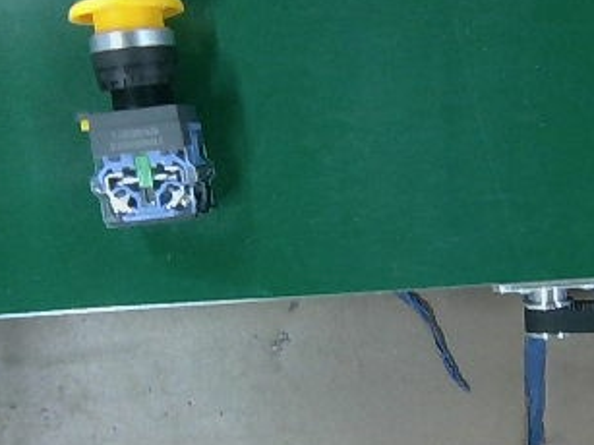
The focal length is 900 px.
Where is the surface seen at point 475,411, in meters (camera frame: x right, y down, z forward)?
(0.082, 0.087, 0.406)

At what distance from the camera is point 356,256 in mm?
340

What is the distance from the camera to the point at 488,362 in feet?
1.33

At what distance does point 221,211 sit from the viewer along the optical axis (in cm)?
34.8

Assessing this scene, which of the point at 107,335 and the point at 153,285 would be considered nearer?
the point at 153,285

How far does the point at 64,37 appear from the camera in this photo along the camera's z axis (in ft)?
1.16

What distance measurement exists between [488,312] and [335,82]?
0.441ft

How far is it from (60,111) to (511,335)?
0.21 meters

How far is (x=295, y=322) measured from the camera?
417 mm

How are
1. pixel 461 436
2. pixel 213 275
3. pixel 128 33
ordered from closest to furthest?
1. pixel 128 33
2. pixel 213 275
3. pixel 461 436

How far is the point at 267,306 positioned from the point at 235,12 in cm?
13.9

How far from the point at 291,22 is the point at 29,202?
0.396 ft

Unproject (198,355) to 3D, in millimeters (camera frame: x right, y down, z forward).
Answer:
(-45, 62, 425)

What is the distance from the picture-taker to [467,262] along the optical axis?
33.3cm

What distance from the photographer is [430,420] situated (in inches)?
16.14

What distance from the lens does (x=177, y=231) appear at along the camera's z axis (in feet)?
1.15

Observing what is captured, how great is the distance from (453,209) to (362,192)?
1.37 inches

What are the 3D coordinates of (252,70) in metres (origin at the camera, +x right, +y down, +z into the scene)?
(-0.016, -0.056, 0.343)

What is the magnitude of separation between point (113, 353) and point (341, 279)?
5.60 inches

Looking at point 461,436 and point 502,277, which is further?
point 461,436

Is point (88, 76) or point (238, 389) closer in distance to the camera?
point (88, 76)

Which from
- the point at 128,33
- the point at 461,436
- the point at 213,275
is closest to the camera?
the point at 128,33

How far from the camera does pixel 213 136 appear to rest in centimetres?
34.7
